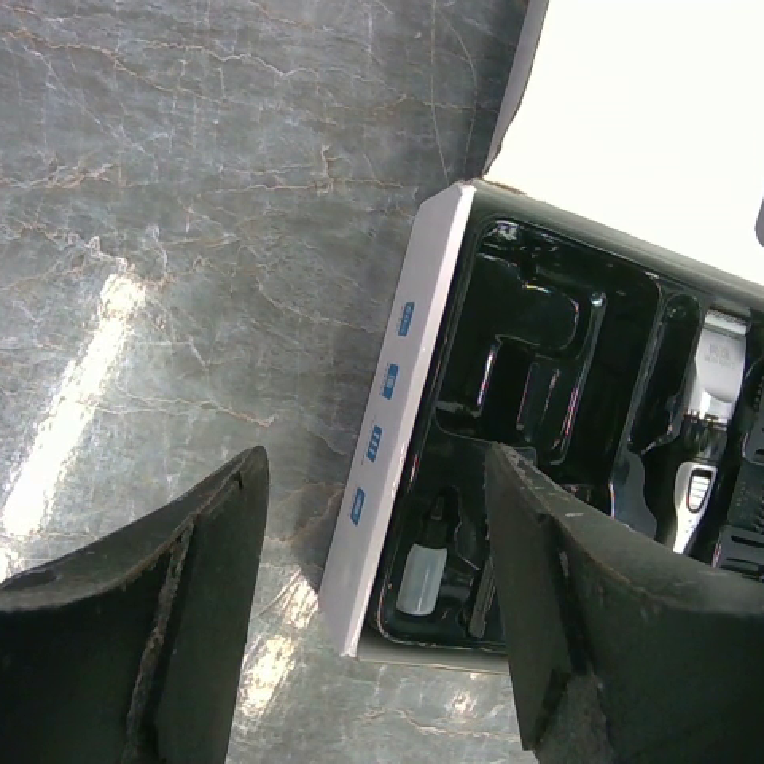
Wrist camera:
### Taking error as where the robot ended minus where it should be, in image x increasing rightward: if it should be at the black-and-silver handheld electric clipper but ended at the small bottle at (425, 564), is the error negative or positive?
negative

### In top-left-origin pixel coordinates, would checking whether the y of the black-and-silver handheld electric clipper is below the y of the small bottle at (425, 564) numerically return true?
yes

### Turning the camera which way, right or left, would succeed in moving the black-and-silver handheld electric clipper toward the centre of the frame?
right

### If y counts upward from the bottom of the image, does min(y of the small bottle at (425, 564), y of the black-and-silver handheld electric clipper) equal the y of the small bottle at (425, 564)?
yes

